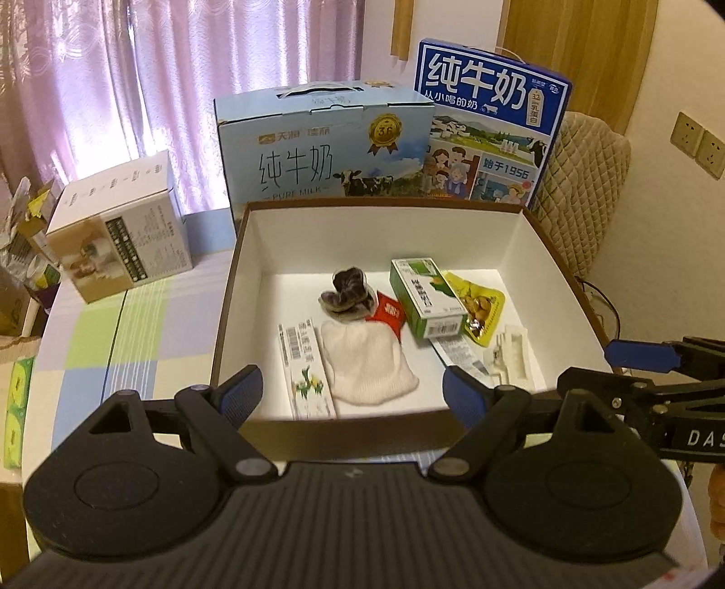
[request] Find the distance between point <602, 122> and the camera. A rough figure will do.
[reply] about 0.54 m
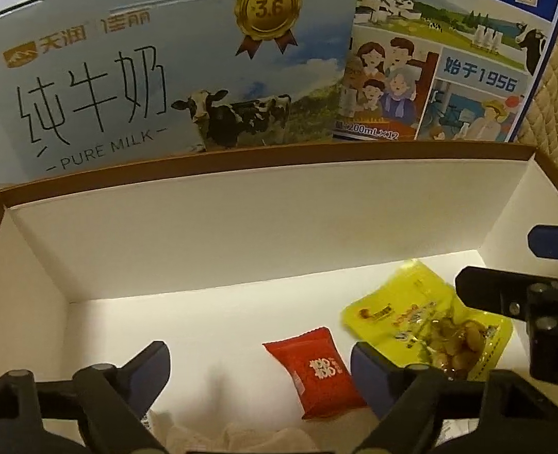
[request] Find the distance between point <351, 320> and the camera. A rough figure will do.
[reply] about 0.25 m
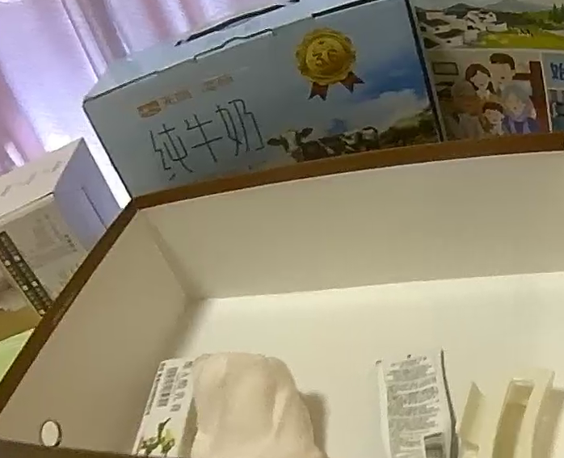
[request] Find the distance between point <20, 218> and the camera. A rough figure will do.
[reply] about 0.55 m
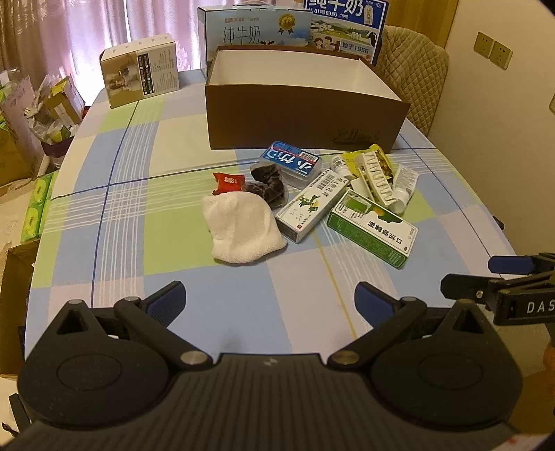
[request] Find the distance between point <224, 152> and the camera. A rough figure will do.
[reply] about 0.42 m
